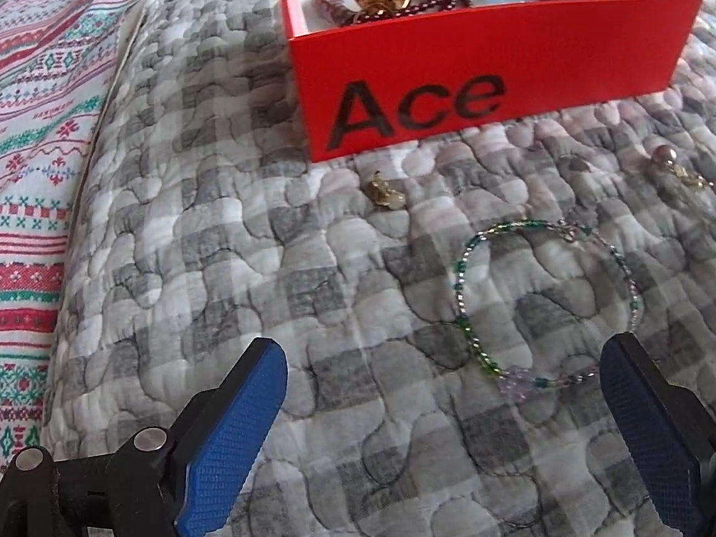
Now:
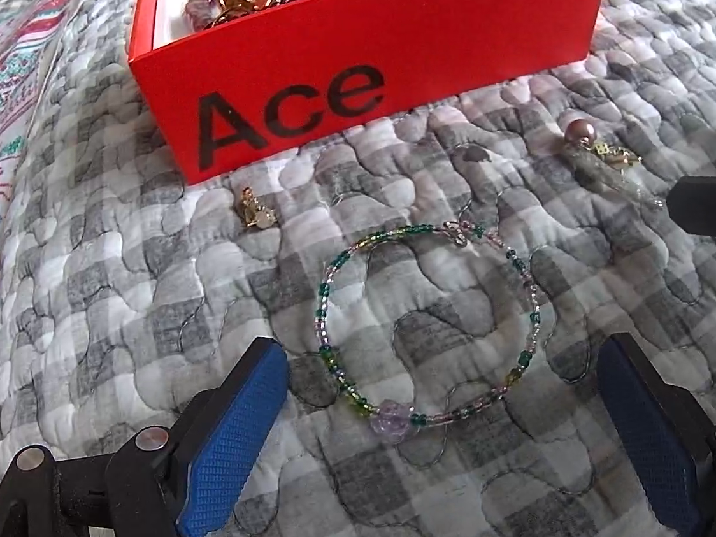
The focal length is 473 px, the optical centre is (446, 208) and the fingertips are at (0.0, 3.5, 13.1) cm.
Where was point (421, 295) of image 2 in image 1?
[538, 280]
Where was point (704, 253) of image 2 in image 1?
out of view
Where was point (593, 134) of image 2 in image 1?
[675, 159]
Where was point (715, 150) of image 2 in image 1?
out of view
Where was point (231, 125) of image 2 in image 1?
[367, 112]
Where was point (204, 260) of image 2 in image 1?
[337, 232]
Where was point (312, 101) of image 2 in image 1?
[442, 101]
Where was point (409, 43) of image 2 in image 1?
[532, 61]
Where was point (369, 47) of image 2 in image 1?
[498, 60]
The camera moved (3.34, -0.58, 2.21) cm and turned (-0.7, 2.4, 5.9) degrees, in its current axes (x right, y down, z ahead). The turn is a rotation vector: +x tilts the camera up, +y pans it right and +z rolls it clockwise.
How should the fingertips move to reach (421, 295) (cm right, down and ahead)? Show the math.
In image 1: (538, 280)
Lens distortion: small
Corrected for the turn = (538, 280) rotated by (0.7, -2.4, -5.9) degrees = (524, 265)
Disparity in x = 524 - 421 = 103 px
Pixels from centre = 524 - 446 = 78 px
Depth = (focal length * move right - pixels from centre * move ahead) / disparity = (473 * 3.34 - 78 * 2.21) / 103 = (1579.82 - 172.38) / 103 = 1407.44 / 103 = 13.7 cm
Right of the camera = (x - centre x) * depth / focal length = (421 - 446) * 13.7 / 473 = -0.7 cm
Down from the camera = (y - centre y) * depth / focal length = (295 - 208) * 13.7 / 473 = 2.5 cm
From the fingertips = (right, down, depth) - fingertips = (-0.7, 2.5, 13.7) - (0.0, 3.5, 13.1) = (-0.7, -1.0, 0.6) cm
If I closed now, would that point be between the fingertips? maybe
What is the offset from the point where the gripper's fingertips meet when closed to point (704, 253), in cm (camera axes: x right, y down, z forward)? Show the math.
In image 1: out of view, so can't triangulate
Depth ≈ 14.3 cm
Right of the camera ≈ 8.7 cm
Down from the camera ≈ 1.5 cm
From the fingertips = (right, down, depth) - fingertips = (8.7, 1.5, 14.3) - (0.0, 3.5, 13.1) = (8.7, -2.0, 1.2) cm
If I closed now, would that point be between the fingertips? no
